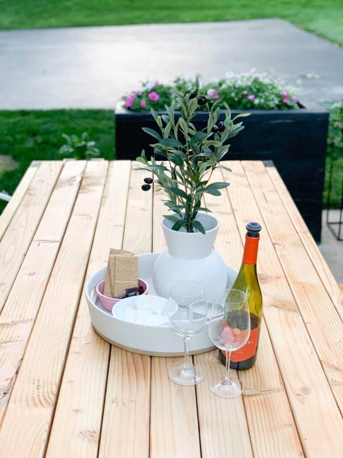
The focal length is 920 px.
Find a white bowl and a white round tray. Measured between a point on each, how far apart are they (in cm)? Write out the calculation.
White bowl: at (132, 305), depth ≈ 210.2 cm
White round tray: at (138, 331), depth ≈ 198.8 cm
Gap across the image ≈ 4.9 cm
Depth gap = 210.2 − 198.8 = 11.4 cm
Total distance = √(gap across the image² + depth gap²) = √(4.9² + 11.4²) = 12.4 cm
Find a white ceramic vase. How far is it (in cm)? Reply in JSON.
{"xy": [190, 259], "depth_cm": 208.3}
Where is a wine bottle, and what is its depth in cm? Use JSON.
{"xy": [253, 300], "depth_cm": 202.8}
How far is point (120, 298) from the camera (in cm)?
212.2
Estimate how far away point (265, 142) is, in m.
3.98
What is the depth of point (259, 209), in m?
2.88
